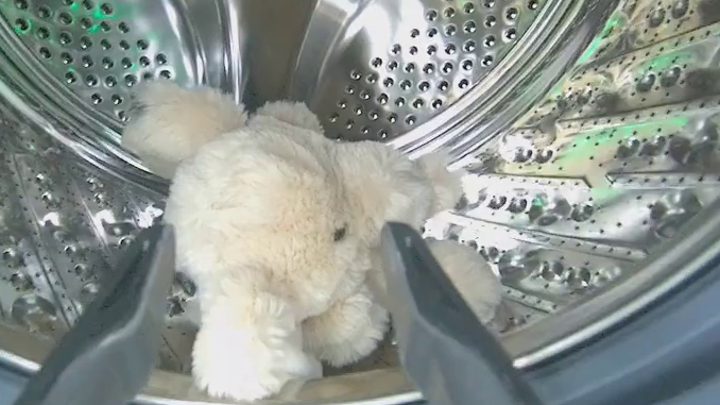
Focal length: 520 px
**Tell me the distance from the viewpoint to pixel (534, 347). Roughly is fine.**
20 centimetres

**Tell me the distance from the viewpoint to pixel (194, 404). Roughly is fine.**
20 centimetres

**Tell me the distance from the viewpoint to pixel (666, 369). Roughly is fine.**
17 centimetres

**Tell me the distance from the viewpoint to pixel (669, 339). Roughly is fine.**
17 centimetres

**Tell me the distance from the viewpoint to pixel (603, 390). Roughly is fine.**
18 centimetres

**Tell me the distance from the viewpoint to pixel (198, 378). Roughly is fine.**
21 centimetres

